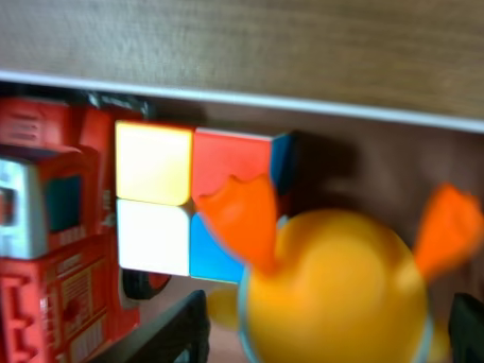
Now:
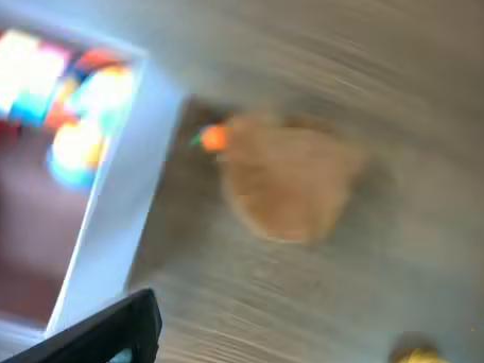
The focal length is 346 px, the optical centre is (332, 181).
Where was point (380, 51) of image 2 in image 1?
out of view
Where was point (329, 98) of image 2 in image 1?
out of view
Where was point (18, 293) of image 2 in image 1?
out of view
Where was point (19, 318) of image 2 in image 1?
out of view
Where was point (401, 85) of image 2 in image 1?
out of view
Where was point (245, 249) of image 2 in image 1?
out of view
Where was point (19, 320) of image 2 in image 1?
out of view
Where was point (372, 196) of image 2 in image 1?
out of view
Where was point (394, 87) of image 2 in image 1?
out of view
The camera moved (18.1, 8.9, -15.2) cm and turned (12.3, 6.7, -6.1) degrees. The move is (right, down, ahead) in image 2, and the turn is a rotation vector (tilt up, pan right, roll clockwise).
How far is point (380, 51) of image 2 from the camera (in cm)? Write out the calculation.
In image 1: out of view, so can't triangulate
Depth by eye ≈ 32.1 cm
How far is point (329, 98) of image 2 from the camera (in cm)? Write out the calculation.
In image 1: out of view, so can't triangulate
Depth by eye ≈ 31.8 cm
